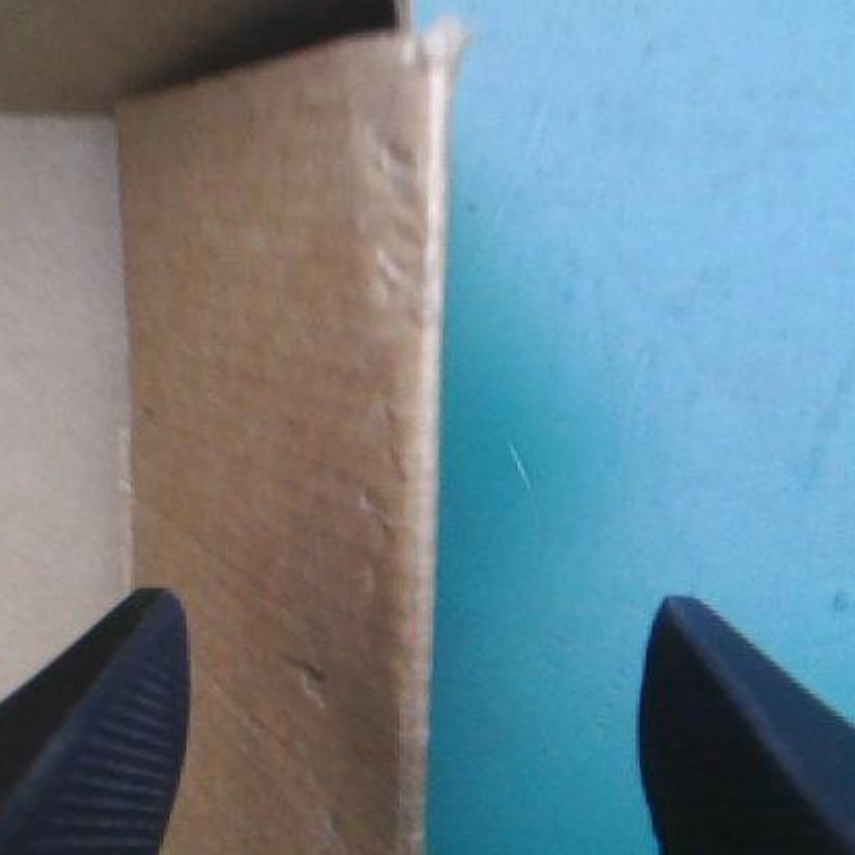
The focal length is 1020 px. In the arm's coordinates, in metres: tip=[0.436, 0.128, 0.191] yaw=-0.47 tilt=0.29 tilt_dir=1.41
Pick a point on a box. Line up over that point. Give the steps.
Box: pixel (96, 212)
Spot straight below the gripper: (450, 501)
Error right in the image ≈ -0.077 m
Error up in the image ≈ 0.061 m
Image right, in the arm's axes = (cos(yaw), sin(yaw)) = (cos(-0.47), sin(-0.47)) = (0.892, -0.453)
Image up, in the arm's axes = (-sin(yaw), cos(yaw)) = (0.453, 0.892)
Move = error right × image right + error up × image up = -0.077 × (0.892, -0.453) + 0.061 × (0.453, 0.892) = (-0.041, 0.089) m
Target = tip + move = (0.436, 0.128) + (-0.041, 0.089) = (0.395, 0.217) m
Length of the move = √((-0.041)² + 0.089²) = 0.098 m
Lined up before moving (within 0.02 m)? 0.098 ≥ 0.02, so no
